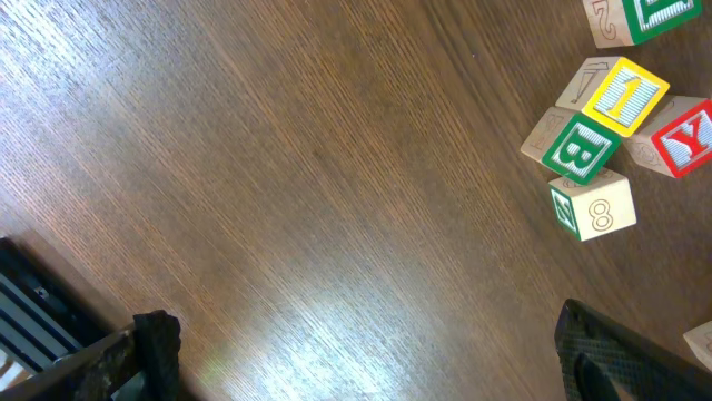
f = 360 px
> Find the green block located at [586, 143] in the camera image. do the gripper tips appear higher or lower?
lower
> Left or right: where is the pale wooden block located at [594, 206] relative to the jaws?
right
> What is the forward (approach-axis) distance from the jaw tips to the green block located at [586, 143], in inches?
4.3 in
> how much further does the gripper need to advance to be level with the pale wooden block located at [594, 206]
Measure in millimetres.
105 mm
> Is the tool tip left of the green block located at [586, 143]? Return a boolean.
true
